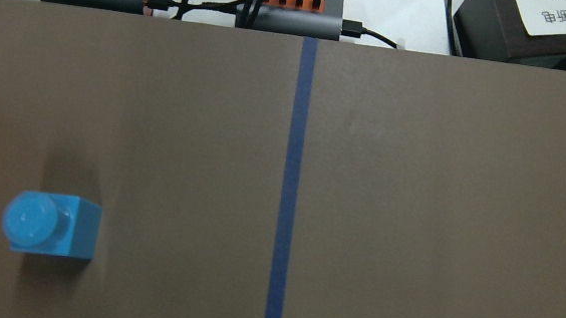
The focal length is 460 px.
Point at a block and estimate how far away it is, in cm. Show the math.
Position in the image: (50, 224)
Edges: (48, 254), (54, 194)
Apparent span = √((54 - 48)² + (254 - 194)²) = 60 px
Real span ≈ 3.0 cm
Depth = focal length · real span / apparent span = 460 · 3.0 / 60 = 23.0 cm
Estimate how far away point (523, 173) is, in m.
0.302
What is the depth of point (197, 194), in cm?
29.0
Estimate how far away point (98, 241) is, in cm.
27.9
